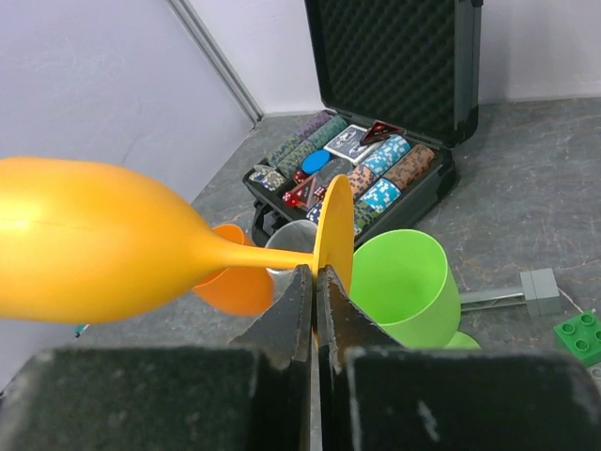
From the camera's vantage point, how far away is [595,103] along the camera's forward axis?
51.9 centimetres

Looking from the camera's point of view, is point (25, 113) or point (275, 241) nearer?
point (275, 241)

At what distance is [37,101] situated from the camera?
29.37 inches

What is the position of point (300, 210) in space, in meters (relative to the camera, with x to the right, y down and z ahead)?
(0.002, -0.022, 0.604)

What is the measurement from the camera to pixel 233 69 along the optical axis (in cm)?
98.6

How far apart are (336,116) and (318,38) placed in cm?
13.3

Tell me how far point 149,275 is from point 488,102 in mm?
622

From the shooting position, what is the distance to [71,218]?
6.69 inches

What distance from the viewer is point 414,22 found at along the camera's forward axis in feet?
1.602

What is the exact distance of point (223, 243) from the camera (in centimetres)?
18.5

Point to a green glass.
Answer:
(398,281)

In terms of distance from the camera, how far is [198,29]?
3.006ft

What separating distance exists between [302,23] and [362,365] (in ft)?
2.712

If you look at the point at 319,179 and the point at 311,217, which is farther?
the point at 319,179

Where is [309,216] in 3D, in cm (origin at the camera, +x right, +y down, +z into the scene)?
(1.3, -1.2, 55.6)

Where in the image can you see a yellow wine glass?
[65,240]

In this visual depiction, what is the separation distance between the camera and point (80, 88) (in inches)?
31.08

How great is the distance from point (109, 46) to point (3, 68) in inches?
7.37

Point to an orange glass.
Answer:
(235,281)

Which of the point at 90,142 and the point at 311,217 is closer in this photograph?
the point at 311,217
